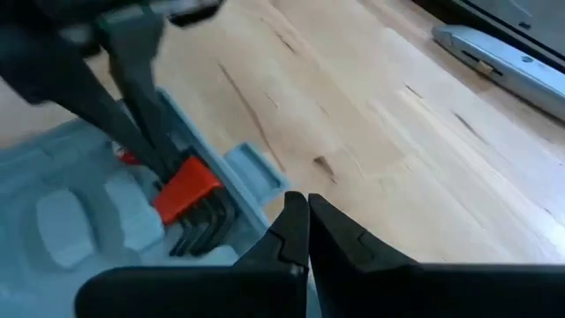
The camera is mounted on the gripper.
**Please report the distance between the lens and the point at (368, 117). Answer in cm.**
The depth is 21.6 cm.

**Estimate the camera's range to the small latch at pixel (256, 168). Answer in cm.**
15.8 cm or so.

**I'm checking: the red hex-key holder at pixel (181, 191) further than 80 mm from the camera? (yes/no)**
yes

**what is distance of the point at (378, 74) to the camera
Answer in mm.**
The point at (378, 74) sits about 244 mm away.

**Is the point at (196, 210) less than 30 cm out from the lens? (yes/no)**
yes

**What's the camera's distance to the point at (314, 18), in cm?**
Approximately 29.2 cm.

